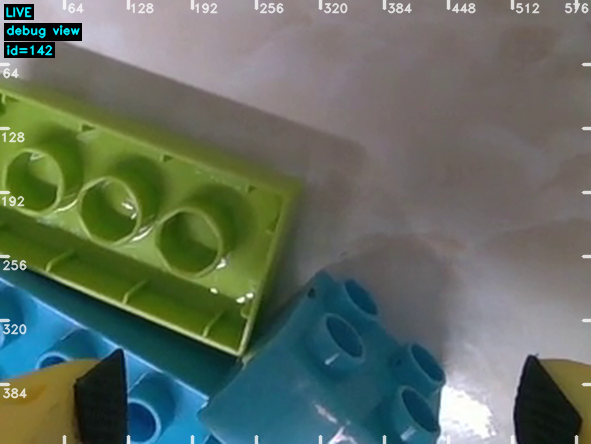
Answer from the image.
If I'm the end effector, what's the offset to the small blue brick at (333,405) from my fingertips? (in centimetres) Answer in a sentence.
In the end effector's own frame, reaching the small blue brick at (333,405) takes a move of 0.2 centimetres right, 1.2 centimetres down and 0.9 centimetres forward.
